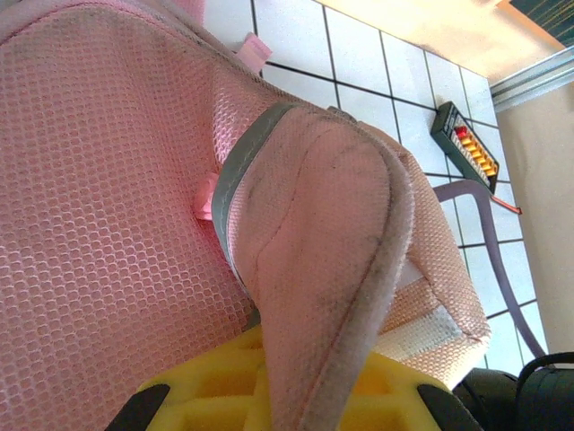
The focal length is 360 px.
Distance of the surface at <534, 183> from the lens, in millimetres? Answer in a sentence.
The camera is 637 millimetres from the surface at <534, 183>.

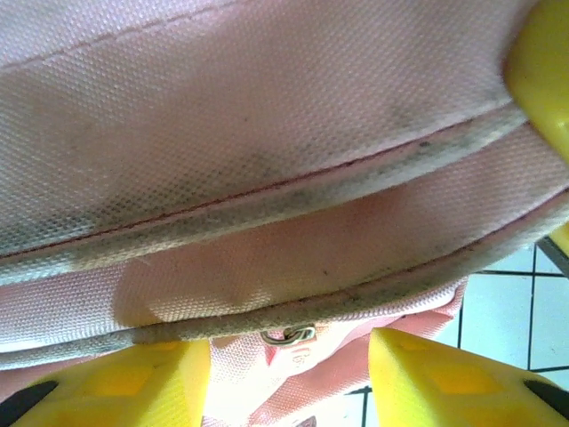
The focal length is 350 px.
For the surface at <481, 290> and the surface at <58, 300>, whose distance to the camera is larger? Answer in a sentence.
The surface at <481, 290>, it's more distant.

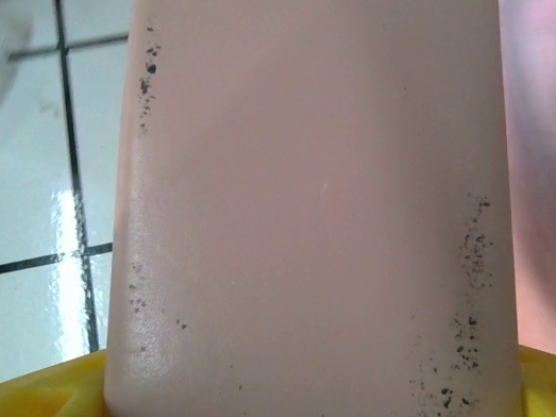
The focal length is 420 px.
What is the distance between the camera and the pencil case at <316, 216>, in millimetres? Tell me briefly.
66 millimetres.

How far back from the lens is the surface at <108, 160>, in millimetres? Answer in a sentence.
The camera is 192 millimetres from the surface at <108, 160>.

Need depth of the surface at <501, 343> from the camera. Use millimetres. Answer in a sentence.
The depth is 62 millimetres.

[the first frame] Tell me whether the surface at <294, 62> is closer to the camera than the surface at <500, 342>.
yep

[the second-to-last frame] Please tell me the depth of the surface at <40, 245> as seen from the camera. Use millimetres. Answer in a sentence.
It's about 65 millimetres away.

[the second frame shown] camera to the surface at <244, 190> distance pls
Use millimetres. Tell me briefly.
About 60 millimetres from the camera.

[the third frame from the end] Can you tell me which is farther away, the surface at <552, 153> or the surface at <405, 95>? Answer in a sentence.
I'd go with the surface at <552, 153>.

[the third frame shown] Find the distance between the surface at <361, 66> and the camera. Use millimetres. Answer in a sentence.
That's 68 millimetres.

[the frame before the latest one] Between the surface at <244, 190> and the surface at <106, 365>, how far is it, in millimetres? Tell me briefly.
46 millimetres or so.

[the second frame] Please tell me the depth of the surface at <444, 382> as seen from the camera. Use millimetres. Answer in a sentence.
The surface at <444, 382> sits about 71 millimetres away.

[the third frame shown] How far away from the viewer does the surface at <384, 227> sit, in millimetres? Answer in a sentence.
The camera is 65 millimetres from the surface at <384, 227>.

